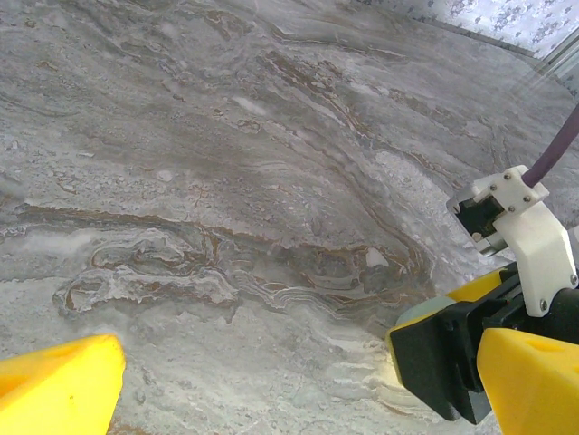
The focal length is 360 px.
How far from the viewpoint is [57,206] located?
222 mm

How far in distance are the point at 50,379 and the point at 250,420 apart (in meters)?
0.163

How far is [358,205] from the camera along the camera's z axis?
32.1cm

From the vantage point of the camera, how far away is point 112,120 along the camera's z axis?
0.880 feet

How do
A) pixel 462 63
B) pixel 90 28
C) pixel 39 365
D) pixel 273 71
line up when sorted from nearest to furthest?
pixel 39 365
pixel 90 28
pixel 273 71
pixel 462 63

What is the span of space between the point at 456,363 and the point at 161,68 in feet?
1.049

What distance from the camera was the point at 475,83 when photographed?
54.1cm

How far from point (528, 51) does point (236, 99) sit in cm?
71.3

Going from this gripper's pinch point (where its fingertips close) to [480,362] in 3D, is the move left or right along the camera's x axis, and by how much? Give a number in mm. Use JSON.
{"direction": "right", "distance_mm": 48}

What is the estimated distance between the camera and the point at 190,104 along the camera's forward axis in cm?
30.5

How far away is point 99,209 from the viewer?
23.1 cm

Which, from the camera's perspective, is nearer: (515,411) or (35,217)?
(515,411)

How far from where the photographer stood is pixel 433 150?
0.409m

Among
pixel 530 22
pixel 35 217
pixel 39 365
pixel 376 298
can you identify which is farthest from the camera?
pixel 530 22

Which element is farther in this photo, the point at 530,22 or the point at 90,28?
the point at 530,22

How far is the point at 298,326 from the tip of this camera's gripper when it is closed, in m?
0.156

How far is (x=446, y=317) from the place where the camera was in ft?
0.622

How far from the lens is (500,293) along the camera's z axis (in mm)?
196

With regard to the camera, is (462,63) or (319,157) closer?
(319,157)

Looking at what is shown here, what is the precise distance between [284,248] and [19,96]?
21.8 cm

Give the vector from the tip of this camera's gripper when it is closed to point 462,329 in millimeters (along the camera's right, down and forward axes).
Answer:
(85, 22, 88)

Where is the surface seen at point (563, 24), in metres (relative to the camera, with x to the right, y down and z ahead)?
(0.530, -0.381, 0.693)

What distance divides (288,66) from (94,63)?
188 millimetres

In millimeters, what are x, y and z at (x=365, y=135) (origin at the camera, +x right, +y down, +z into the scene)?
(75, -87, 375)

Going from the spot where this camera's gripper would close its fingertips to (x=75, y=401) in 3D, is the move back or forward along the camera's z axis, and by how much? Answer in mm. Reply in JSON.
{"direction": "back", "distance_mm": 18}

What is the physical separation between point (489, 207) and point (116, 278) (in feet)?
0.723

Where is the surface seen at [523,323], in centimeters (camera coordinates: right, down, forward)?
(11.7, 5.3, 17.9)
